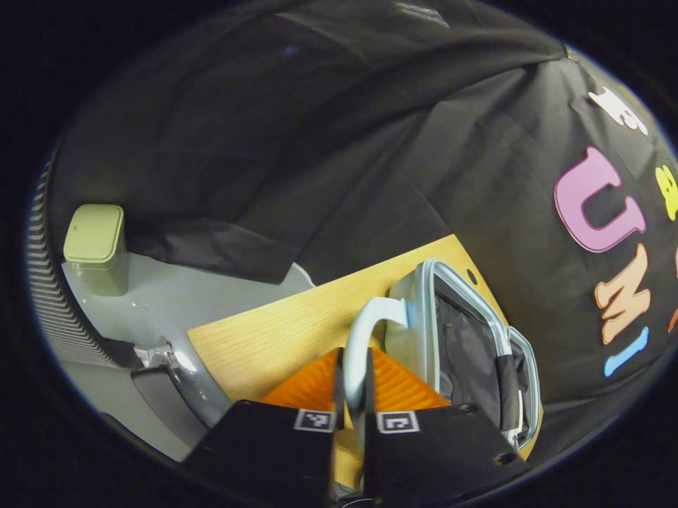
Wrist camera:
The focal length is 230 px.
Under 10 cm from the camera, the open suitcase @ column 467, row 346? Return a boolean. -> False
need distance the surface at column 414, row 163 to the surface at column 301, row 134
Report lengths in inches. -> My estimate is 14.6 in.
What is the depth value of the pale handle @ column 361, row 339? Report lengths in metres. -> Roughly 0.122 m.
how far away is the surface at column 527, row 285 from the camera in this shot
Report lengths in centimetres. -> The camera is 50.9 cm from the surface at column 527, row 285.
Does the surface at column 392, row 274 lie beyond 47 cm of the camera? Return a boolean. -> False
